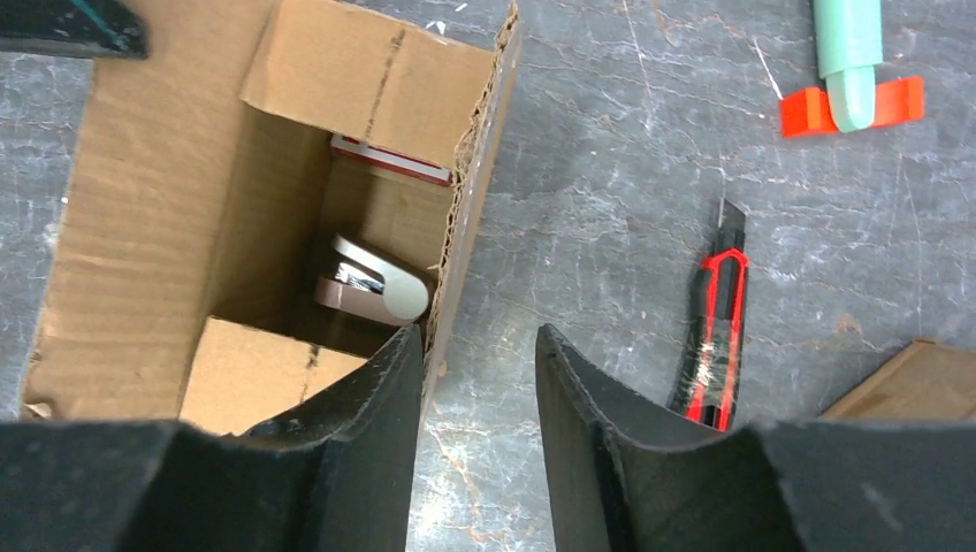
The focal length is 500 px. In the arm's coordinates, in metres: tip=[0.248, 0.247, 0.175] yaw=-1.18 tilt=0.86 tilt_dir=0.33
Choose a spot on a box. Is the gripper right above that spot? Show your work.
Box: at (920, 388)
Going straight down, the gripper lands at: (464, 297)
Offset right in the image ≈ 0.279 m
Offset up in the image ≈ -0.055 m
Image right, in the arm's axes = (cos(yaw), sin(yaw)) = (cos(-1.18), sin(-1.18)) = (0.381, -0.925)
Image up, in the arm's axes = (-sin(yaw), cos(yaw)) = (0.925, 0.381)
Move = offset right * image right + offset up * image up = 0.279 * (0.381, -0.925) + (-0.055) * (0.925, 0.381) = (0.055, -0.279) m
New position = tip + move = (0.248, 0.247) + (0.055, -0.279) = (0.303, -0.032) m
Length of the move = sqrt(0.055^2 + (-0.279)^2) = 0.284 m
Lined up (within 0.02 m)? 0.284 >= 0.02, so no
